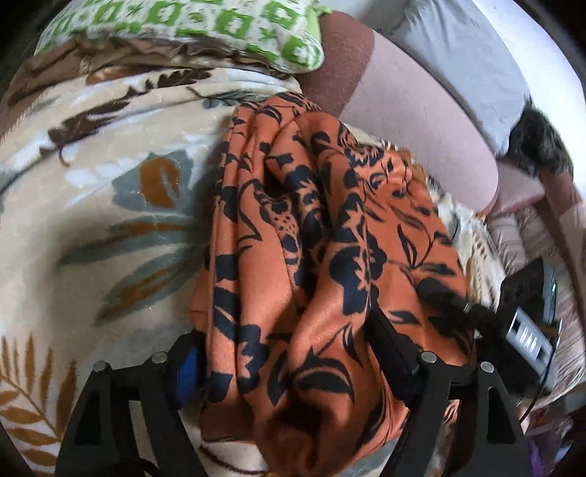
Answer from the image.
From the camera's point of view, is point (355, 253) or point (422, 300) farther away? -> Point (422, 300) is further.
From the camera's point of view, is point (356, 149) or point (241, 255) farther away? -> Point (356, 149) is further.
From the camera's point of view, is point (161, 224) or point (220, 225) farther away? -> Point (161, 224) is further.
